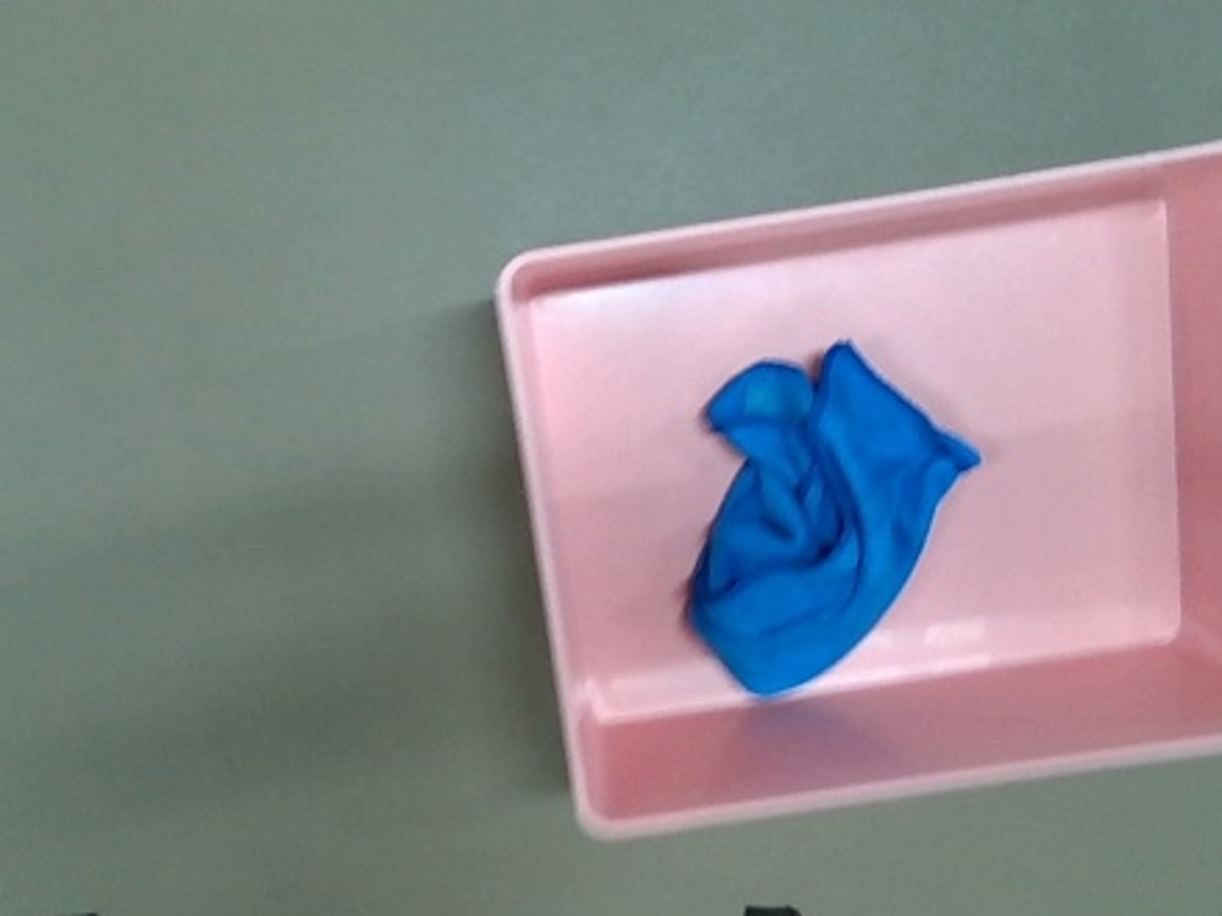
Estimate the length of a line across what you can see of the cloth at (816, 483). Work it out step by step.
Actual size: about 14.2 cm
Opposite edges: (696, 626), (894, 393)
Apparent size = sqrt((894 - 696)^2 + (626 - 393)^2) = 306 px
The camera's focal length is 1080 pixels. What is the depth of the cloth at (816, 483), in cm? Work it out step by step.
Depth = focal length * actual size / apparent size = 1080 * 14.2 / 306 = 50.1 cm
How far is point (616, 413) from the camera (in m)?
0.52
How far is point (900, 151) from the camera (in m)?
0.48
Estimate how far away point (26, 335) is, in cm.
50.9
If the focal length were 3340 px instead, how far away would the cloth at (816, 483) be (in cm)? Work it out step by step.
Depth = focal length * actual size / apparent size = 3340 * 14.2 / 306 = 155.0 cm
